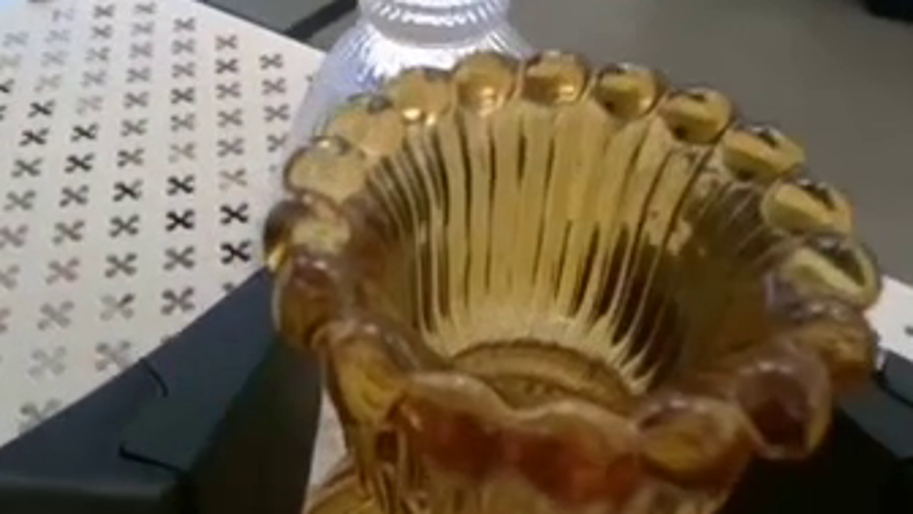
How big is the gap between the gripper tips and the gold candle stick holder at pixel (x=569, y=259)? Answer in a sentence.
The gap from the gripper tips to the gold candle stick holder is around 3.1 centimeters.
